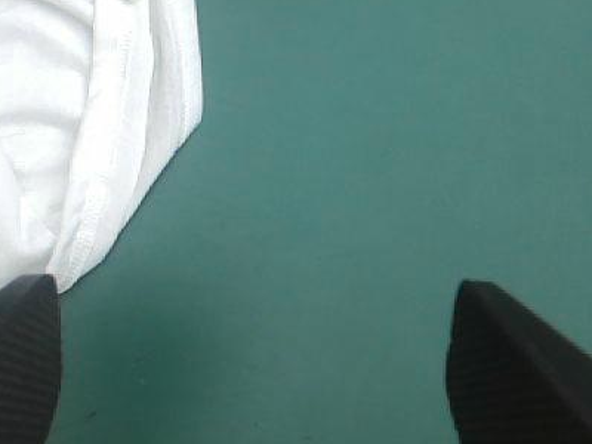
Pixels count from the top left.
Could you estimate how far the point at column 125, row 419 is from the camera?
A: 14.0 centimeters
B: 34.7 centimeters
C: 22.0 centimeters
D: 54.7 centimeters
B: 34.7 centimeters

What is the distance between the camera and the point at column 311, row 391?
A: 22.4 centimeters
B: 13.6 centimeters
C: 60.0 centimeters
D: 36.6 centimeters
D: 36.6 centimeters

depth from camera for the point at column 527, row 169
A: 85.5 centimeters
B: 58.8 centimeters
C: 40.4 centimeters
C: 40.4 centimeters

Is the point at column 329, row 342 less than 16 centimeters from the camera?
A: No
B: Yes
A: No

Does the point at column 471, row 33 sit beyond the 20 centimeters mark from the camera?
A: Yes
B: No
A: Yes

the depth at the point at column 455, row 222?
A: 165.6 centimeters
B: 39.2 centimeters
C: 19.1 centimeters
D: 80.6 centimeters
B: 39.2 centimeters

